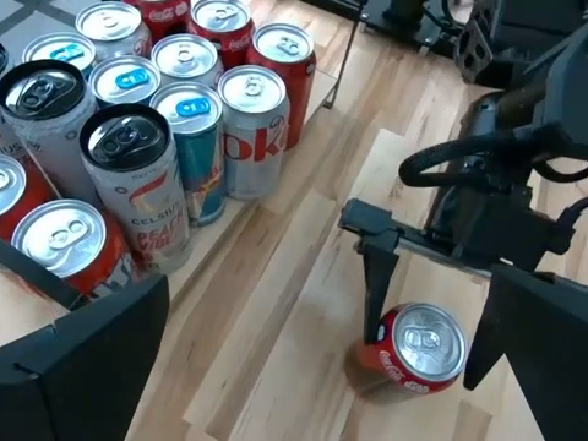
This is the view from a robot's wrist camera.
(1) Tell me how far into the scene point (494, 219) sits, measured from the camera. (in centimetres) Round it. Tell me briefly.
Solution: Relative to the camera, point (494, 219) sits at a depth of 25 centimetres.
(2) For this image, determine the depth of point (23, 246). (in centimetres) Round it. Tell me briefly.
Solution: Point (23, 246) is at a depth of 23 centimetres.
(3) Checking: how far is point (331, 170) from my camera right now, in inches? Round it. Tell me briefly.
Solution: Point (331, 170) is at a depth of 20 inches.
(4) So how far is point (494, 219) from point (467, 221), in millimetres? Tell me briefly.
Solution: The straight-line distance between point (494, 219) and point (467, 221) is 16 millimetres.
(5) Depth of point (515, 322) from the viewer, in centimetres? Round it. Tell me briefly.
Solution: Measured from the camera, point (515, 322) is 8 centimetres away.
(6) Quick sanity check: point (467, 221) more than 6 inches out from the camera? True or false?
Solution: true
